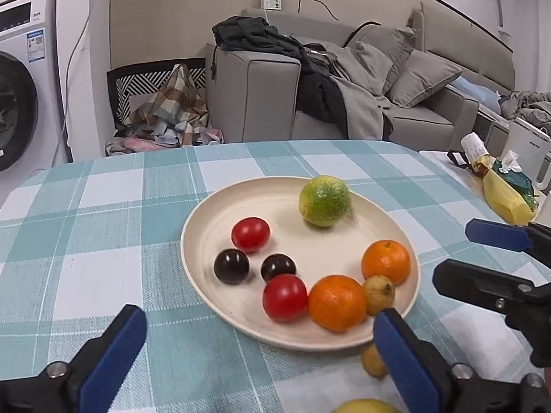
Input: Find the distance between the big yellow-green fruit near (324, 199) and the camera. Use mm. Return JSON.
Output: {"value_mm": 251}
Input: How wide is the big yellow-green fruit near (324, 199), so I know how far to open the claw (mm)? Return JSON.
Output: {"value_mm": 49}
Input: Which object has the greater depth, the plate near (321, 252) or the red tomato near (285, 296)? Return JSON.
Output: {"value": "plate"}
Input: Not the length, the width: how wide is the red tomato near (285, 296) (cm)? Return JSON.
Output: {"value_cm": 2.9}
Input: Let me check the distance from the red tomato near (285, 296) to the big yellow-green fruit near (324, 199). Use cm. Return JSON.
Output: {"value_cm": 10.6}
